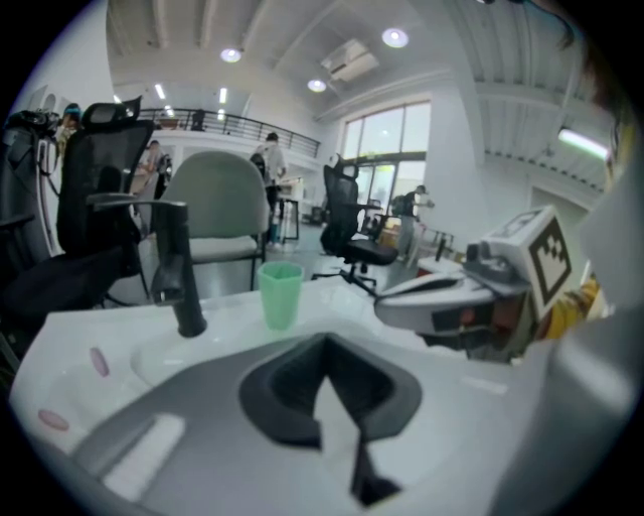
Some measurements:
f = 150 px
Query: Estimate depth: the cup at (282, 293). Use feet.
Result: 0.6 ft
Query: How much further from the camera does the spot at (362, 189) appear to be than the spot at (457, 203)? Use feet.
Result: 7.6 ft
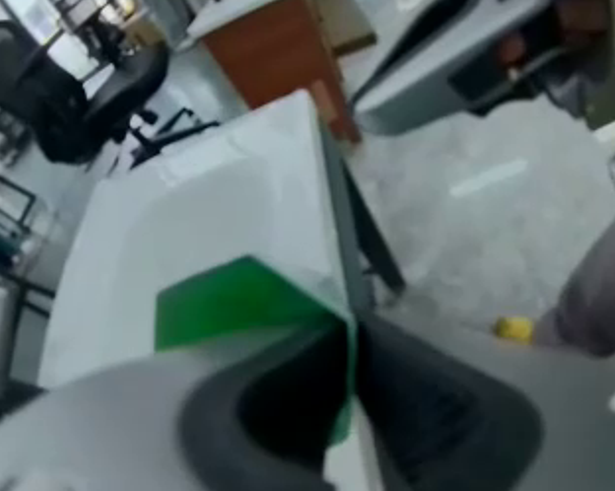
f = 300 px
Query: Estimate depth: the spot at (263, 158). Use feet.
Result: 1.1 ft
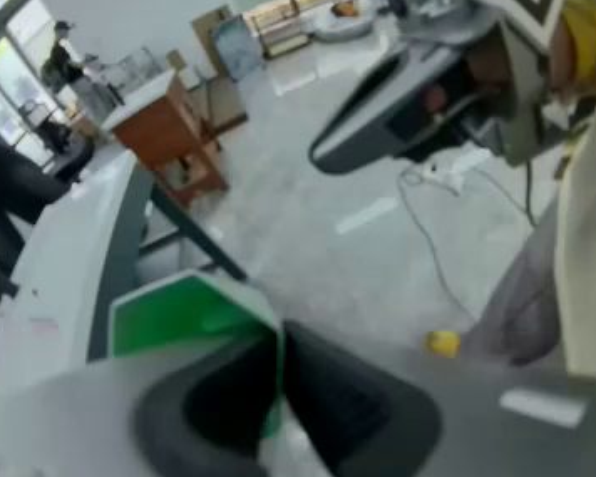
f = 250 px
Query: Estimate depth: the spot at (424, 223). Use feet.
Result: 3.6 ft
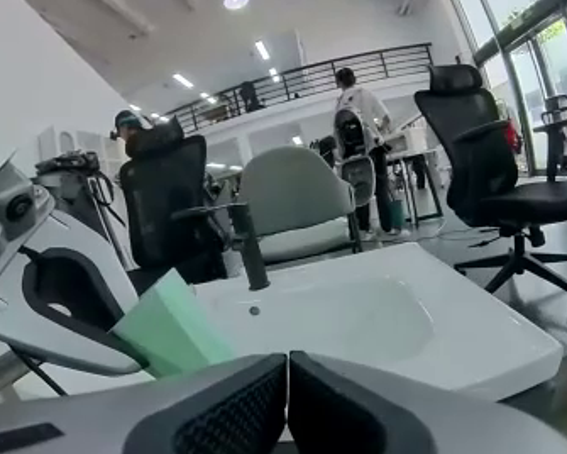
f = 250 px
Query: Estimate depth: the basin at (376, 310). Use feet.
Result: 1.1 ft
